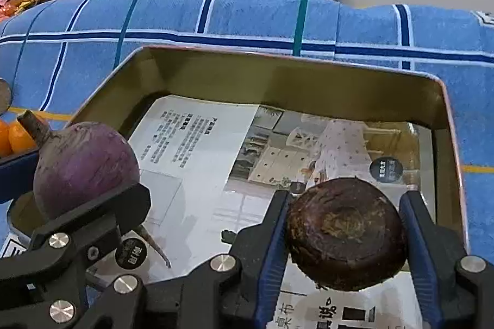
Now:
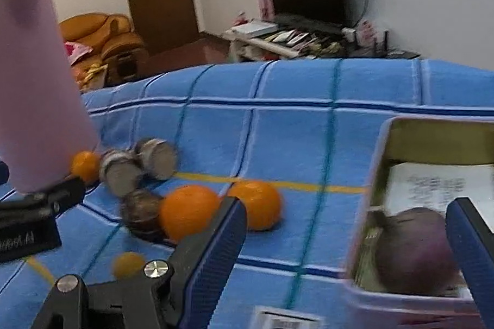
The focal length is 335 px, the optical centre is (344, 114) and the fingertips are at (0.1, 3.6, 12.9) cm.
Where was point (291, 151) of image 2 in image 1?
[82, 84]
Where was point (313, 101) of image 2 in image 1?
[109, 32]
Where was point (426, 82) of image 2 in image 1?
[211, 7]
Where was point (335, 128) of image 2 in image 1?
[119, 59]
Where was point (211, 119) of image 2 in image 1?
[37, 54]
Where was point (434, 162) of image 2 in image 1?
[197, 97]
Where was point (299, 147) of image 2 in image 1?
[88, 80]
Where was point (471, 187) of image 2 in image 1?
[220, 130]
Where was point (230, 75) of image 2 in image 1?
[60, 9]
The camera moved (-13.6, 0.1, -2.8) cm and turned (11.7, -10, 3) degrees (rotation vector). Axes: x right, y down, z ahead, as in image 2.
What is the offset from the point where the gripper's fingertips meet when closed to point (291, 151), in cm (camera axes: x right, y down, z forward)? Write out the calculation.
Same point in image 1: (82, 84)
Lens distortion: too large to triangulate
Estimated depth ~ 28.4 cm
Right of the camera = (x - centre x) * depth / focal length = (291 - 344) * 28.4 / 335 = -4.5 cm
Down from the camera = (y - centre y) * depth / focal length = (151 - 114) * 28.4 / 335 = 3.1 cm
From the fingertips = (right, down, depth) - fingertips = (-4.5, 3.1, 28.4) - (0.1, 3.6, 12.9) = (-4.6, -0.5, 15.5) cm
Between the fingers? no
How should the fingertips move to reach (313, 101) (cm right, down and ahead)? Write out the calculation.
Same point in image 1: (109, 32)
Lens distortion: too large to triangulate
Estimated depth ~ 30.2 cm
Right of the camera = (x - centre x) * depth / focal length = (313 - 344) * 30.2 / 335 = -2.8 cm
Down from the camera = (y - centre y) * depth / focal length = (101 - 114) * 30.2 / 335 = -1.2 cm
From the fingertips = (right, down, depth) - fingertips = (-2.8, -1.2, 30.2) - (0.1, 3.6, 12.9) = (-2.9, -4.8, 17.3) cm
Between the fingers? no
